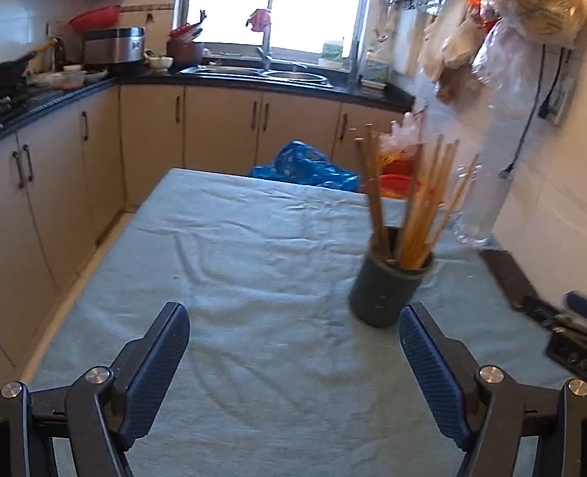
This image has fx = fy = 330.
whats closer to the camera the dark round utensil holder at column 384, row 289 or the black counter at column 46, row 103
The dark round utensil holder
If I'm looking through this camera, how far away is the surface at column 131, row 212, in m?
1.738 m
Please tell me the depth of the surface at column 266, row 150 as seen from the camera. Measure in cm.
154.3 cm
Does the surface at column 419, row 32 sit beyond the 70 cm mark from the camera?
Yep
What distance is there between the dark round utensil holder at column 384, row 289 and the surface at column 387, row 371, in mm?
93 mm
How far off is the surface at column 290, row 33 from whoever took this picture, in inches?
69.1 in
